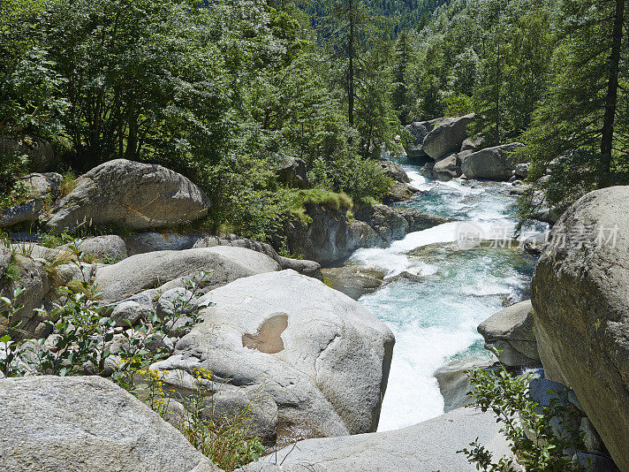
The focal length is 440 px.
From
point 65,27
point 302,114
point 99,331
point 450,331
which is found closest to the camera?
point 99,331

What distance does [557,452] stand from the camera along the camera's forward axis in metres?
3.43

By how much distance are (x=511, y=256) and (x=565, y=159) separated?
375cm

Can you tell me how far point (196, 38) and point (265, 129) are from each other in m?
5.36

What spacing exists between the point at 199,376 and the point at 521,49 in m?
38.6

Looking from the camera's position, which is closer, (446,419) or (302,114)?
(446,419)

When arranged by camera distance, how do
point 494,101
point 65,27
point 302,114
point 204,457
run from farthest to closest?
point 494,101 > point 302,114 > point 65,27 > point 204,457

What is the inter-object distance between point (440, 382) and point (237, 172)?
7167 millimetres

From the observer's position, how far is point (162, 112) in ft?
31.4

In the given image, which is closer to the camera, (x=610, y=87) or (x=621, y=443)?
(x=621, y=443)

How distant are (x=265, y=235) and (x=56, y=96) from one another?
5678mm

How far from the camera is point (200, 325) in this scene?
561 cm

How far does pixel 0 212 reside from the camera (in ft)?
23.6

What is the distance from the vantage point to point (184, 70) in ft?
34.1

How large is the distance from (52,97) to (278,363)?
6655 millimetres

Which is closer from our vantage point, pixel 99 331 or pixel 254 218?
pixel 99 331

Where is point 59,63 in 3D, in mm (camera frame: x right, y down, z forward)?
(-5148, -3486, 8805)

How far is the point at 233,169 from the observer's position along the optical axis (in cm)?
1182

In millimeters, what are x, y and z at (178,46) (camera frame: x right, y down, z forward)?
(-3009, -4198, 9754)

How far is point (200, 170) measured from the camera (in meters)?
11.0

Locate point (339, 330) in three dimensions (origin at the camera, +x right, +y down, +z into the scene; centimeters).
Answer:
(34, 128, 608)

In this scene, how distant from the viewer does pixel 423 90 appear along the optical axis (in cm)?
4616

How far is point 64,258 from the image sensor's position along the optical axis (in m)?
6.42
